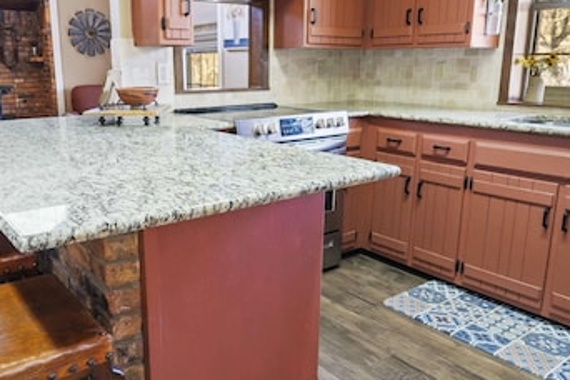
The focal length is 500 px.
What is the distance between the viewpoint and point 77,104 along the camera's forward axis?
683cm

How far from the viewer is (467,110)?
326 centimetres

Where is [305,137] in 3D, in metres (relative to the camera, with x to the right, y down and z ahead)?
(0.10, -0.29, 2.75)

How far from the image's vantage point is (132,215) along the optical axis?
903 millimetres

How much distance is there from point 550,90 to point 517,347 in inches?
60.4

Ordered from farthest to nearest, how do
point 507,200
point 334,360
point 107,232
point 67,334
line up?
point 507,200 > point 334,360 > point 67,334 > point 107,232

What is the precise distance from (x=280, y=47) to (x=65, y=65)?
16.1 ft

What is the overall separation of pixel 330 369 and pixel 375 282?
923mm

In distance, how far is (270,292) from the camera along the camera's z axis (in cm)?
150

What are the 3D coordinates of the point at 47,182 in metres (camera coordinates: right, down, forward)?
(-0.55, -0.02, 1.12)

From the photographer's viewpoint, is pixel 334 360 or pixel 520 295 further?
pixel 520 295

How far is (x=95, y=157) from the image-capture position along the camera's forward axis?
1.45 m

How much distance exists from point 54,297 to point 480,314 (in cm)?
208

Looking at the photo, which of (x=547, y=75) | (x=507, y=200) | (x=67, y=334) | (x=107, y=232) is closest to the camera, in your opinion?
(x=107, y=232)

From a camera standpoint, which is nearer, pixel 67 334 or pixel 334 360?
pixel 67 334

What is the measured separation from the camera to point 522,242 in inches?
99.4

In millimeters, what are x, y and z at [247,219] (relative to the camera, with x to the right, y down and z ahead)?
(-107, 79, 1382)

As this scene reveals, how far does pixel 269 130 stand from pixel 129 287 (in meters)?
1.54

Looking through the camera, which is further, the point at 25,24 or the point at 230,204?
the point at 25,24

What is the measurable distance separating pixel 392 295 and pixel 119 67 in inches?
77.1

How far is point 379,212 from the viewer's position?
10.2ft

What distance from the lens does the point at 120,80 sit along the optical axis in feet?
9.17

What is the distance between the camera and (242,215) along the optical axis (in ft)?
4.49
